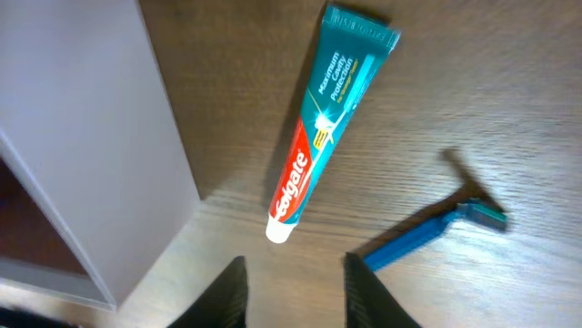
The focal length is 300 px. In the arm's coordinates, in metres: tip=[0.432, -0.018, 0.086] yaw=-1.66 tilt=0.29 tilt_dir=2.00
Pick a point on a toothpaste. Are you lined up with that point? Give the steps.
Toothpaste: at (323, 137)
Going straight down, the gripper lands at: (327, 148)
Gap right in the picture: about -0.003 m
Gap up in the picture: about 0.007 m
Picture right, in the arm's axes = (cos(yaw), sin(yaw)) = (cos(-1.66), sin(-1.66)) = (-0.089, -0.996)
Picture up, in the arm's axes = (-sin(yaw), cos(yaw)) = (0.996, -0.089)
Move = gap right * picture right + gap up * picture up = -0.003 * (-0.089, -0.996) + 0.007 * (0.996, -0.089) = (0.007, 0.002) m
New position = tip + move = (0.432, -0.018) + (0.007, 0.002) = (0.439, -0.016) m
Length of the move = sqrt(0.007^2 + 0.002^2) = 0.007 m
Lined up (within 0.02 m)? 0.007 < 0.02, so yes
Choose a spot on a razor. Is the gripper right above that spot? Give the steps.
Razor: at (427, 231)
Going straight down, the gripper lands at: (327, 148)
Gap right in the picture: about 0.065 m
Gap up in the picture: about -0.052 m
Picture right, in the arm's axes = (cos(yaw), sin(yaw)) = (cos(-1.66), sin(-1.66)) = (-0.089, -0.996)
Picture up, in the arm's axes = (-sin(yaw), cos(yaw)) = (0.996, -0.089)
Move = gap right * picture right + gap up * picture up = 0.065 * (-0.089, -0.996) + (-0.052) * (0.996, -0.089) = (-0.058, -0.060) m
New position = tip + move = (0.432, -0.018) + (-0.058, -0.060) = (0.374, -0.078) m
Length of the move = sqrt((-0.058)^2 + (-0.060)^2) = 0.083 m
Lined up (within 0.02 m)? 0.083 >= 0.02, so no
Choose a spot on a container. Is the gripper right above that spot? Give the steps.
Container: at (92, 137)
Going straight down, the gripper lands at: (327, 148)
Gap right in the picture: about -0.104 m
Gap up in the picture: about 0.018 m
Picture right, in the arm's axes = (cos(yaw), sin(yaw)) = (cos(-1.66), sin(-1.66)) = (-0.089, -0.996)
Picture up, in the arm's axes = (-sin(yaw), cos(yaw)) = (0.996, -0.089)
Move = gap right * picture right + gap up * picture up = -0.104 * (-0.089, -0.996) + 0.018 * (0.996, -0.089) = (0.027, 0.102) m
New position = tip + move = (0.432, -0.018) + (0.027, 0.102) = (0.459, 0.084) m
Length of the move = sqrt(0.027^2 + 0.102^2) = 0.106 m
Lined up (within 0.02 m)? 0.106 >= 0.02, so no
